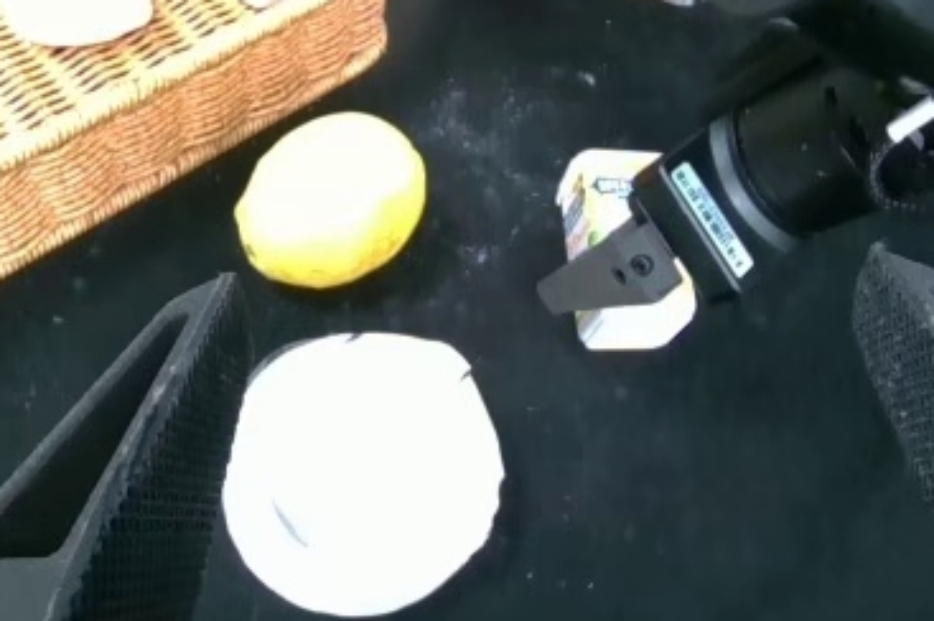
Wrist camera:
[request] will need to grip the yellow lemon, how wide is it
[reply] Roughly 3.1 inches
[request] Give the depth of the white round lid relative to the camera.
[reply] Roughly 12.0 inches
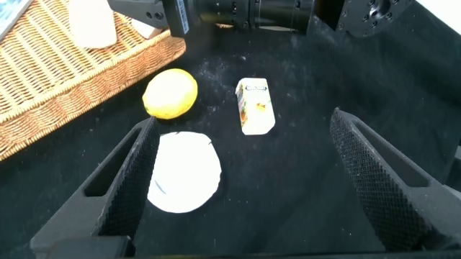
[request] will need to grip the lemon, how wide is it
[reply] Roughly 3.1 inches
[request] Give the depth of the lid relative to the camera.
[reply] Roughly 11.8 inches
